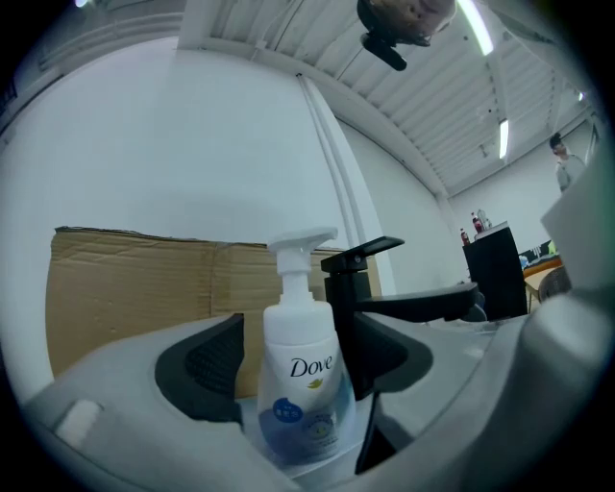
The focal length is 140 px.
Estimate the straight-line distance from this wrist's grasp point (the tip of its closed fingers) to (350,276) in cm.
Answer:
6.1

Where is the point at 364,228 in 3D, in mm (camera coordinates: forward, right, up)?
(348, 147, 43)

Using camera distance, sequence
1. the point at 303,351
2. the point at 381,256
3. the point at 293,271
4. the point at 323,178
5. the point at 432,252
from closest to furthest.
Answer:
the point at 303,351 → the point at 293,271 → the point at 381,256 → the point at 323,178 → the point at 432,252

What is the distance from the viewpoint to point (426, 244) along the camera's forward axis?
1.231 m

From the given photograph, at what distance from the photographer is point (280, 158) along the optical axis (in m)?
0.335

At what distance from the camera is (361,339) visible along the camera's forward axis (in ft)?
0.233

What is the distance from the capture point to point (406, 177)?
5.620ft

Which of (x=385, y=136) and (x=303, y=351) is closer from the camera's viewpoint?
(x=303, y=351)

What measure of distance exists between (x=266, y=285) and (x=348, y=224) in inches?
9.98

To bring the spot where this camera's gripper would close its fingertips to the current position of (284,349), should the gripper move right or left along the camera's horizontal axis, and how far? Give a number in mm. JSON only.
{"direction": "left", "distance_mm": 18}

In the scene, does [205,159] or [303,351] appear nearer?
[303,351]

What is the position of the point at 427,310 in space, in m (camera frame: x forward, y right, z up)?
(0.077, 0.083, -0.045)

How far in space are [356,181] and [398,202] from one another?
1.017 m

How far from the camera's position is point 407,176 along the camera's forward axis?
1.769 metres

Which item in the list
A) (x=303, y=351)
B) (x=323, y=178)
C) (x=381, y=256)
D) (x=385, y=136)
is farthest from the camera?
(x=385, y=136)

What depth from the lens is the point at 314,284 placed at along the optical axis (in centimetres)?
21.8

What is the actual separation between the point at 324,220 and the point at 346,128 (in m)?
1.516

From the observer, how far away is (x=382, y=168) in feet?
4.179

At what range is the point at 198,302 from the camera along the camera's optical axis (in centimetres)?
13.9

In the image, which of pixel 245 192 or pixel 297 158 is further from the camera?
pixel 297 158

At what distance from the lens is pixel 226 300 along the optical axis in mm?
155

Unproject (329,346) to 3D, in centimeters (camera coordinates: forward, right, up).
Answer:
(6.7, 1.2, -5.3)

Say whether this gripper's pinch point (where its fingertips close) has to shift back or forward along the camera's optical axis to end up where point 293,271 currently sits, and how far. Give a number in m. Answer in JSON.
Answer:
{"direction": "back", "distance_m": 0.021}

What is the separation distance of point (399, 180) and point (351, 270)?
1821mm

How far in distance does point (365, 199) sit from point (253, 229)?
13.09 inches

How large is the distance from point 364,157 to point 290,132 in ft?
3.356

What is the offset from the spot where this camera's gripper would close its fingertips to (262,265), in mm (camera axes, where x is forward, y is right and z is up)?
(80, -66, 26)
